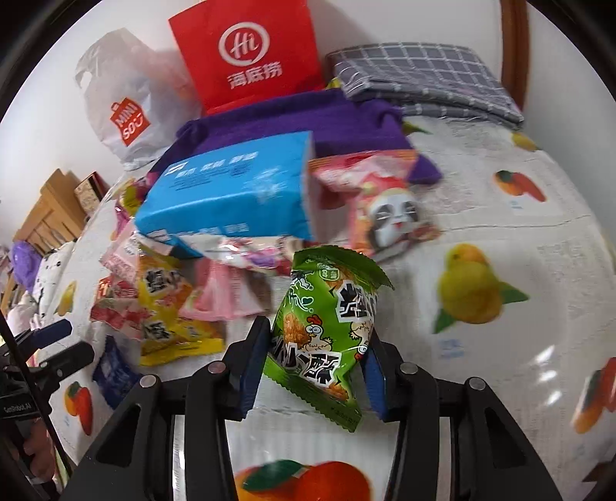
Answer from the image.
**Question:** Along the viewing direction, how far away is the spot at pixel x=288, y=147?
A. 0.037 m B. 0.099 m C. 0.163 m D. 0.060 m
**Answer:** C. 0.163 m

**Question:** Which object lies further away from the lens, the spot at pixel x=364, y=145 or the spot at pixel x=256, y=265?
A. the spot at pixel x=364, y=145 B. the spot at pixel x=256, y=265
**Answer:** A. the spot at pixel x=364, y=145

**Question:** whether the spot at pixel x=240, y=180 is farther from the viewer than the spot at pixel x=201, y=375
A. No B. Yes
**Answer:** B. Yes

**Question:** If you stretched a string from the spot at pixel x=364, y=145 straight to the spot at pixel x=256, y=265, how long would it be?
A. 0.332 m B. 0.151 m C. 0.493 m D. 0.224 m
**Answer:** B. 0.151 m

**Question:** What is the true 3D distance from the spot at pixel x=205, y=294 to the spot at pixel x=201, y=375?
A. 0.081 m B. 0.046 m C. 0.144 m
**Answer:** A. 0.081 m

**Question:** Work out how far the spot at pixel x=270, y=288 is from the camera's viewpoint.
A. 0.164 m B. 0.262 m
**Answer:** A. 0.164 m

